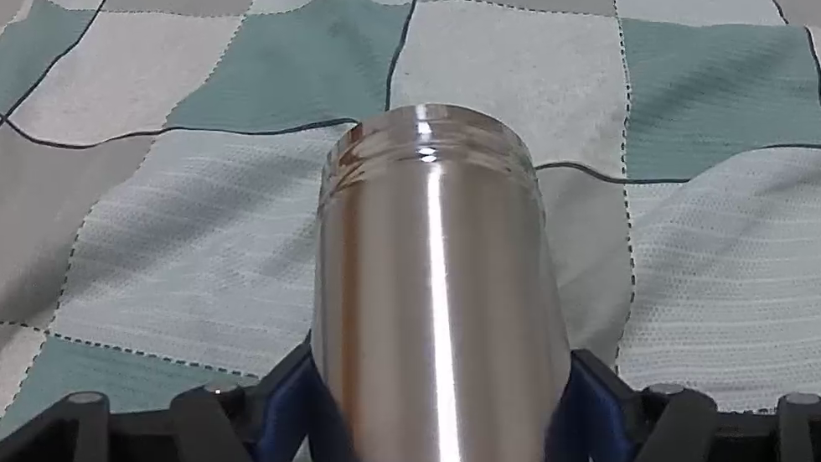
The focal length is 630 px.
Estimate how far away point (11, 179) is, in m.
0.224
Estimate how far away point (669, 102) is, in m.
0.242
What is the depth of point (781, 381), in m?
0.166
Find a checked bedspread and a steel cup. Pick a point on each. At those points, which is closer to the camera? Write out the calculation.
Checked bedspread: at (701, 66), depth ~ 25.6 cm
Steel cup: at (437, 318), depth ~ 12.0 cm
Comparison: 12.0 < 25.6
Closer to the camera: steel cup
